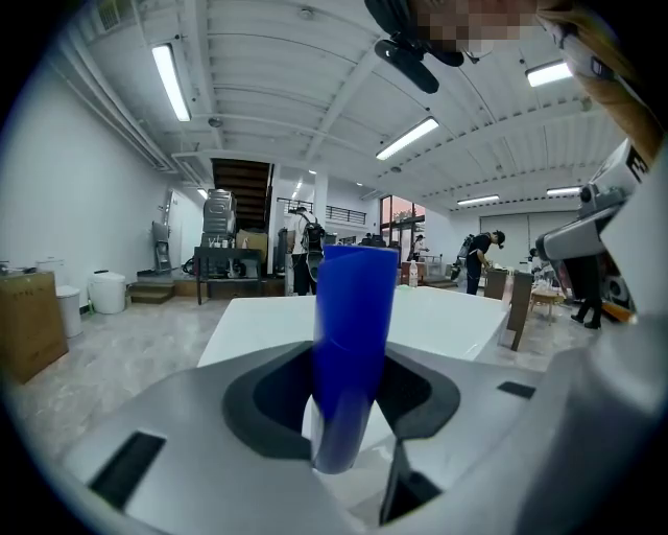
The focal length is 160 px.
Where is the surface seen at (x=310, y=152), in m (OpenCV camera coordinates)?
(-0.483, -2.108, 2.549)

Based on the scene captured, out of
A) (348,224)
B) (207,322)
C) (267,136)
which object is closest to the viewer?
(207,322)

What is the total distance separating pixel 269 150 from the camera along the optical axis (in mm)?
2588

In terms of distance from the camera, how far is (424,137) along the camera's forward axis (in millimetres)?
2008

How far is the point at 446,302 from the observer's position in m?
0.83

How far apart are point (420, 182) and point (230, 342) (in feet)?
15.46

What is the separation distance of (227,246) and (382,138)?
10.607 ft

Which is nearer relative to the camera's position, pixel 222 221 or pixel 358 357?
pixel 358 357

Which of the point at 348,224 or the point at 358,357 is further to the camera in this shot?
the point at 348,224

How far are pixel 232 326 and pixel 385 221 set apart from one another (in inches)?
248.56

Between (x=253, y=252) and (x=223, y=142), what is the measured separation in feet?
7.15

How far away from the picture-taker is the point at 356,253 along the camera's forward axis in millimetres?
65

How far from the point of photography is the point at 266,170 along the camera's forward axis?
3.07 meters

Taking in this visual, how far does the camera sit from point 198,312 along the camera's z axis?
1636 mm

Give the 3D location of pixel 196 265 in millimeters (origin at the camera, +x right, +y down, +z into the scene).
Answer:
(-2043, 12, 1863)

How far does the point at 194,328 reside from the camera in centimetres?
126.9

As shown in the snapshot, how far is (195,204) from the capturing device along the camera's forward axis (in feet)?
12.56

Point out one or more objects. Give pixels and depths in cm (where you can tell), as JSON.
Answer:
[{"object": "dark staircase", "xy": [242, 178], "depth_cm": 306.0}, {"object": "cardboard box", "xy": [29, 323]}]
